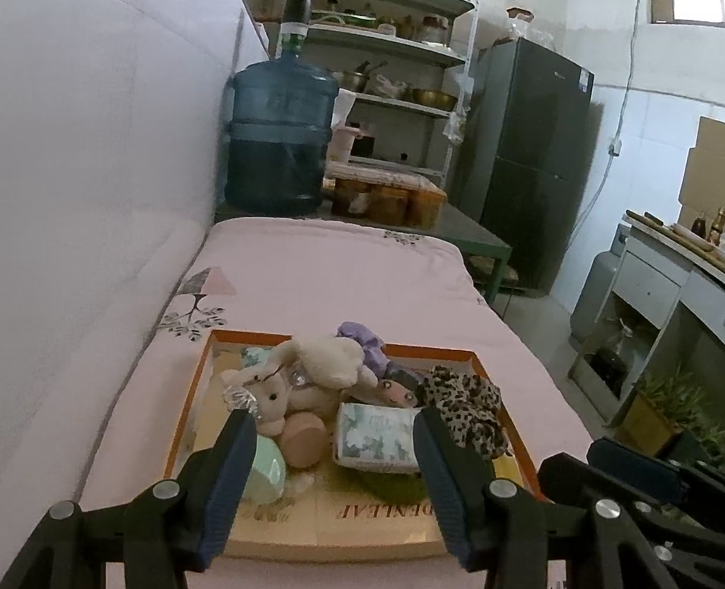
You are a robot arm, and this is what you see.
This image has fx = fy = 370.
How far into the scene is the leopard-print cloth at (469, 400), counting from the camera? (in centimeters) I'd say 31.7 centimeters.
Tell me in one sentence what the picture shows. The picture shows black gripper fingers in front of an open box of soft toys and small objects on a cloth-covered table in a kitchen-like room.
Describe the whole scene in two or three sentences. A shallow cardboard box with an orange rim sits on a table covered with a pale pink cloth, holding soft toys and other small items. Black gripper fingers reach in from the bottom of the view. Behind the table are a large blue water jug, metal shelves with kitchenware and a tall dark refrigerator.
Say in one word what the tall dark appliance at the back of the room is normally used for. Refrigeration
